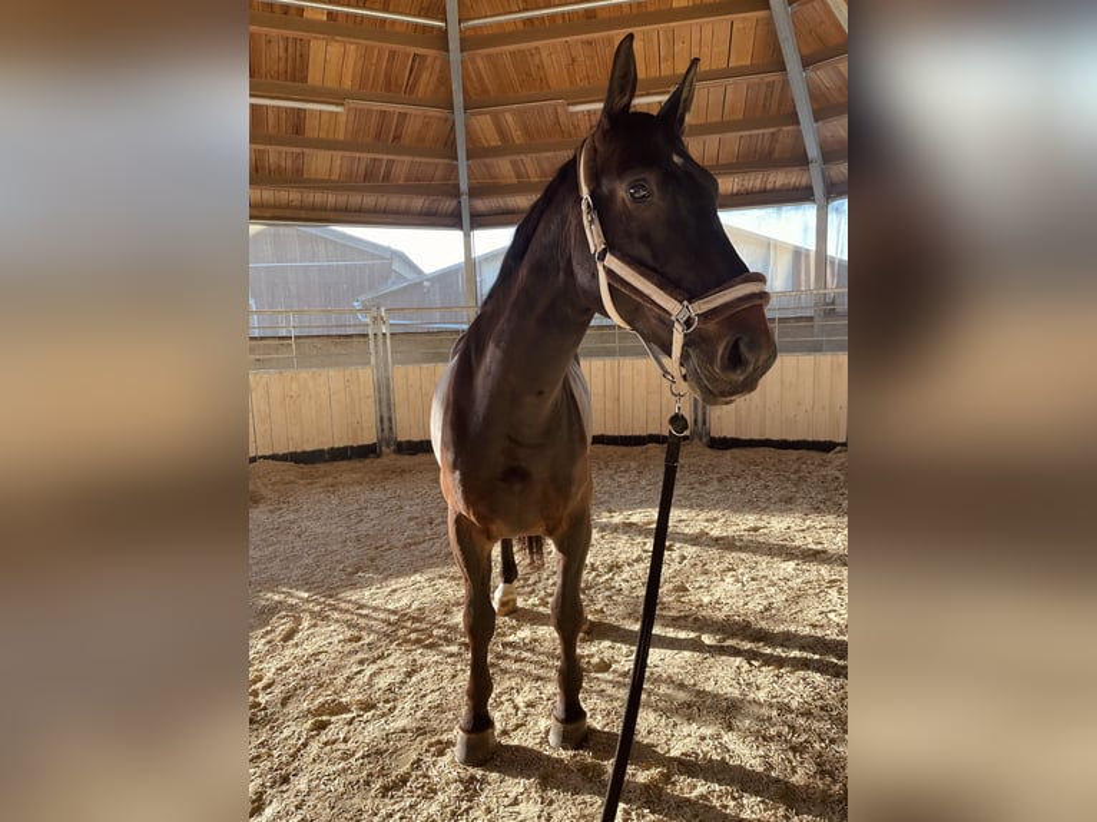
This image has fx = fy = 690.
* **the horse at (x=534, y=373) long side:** 7.3 feet.
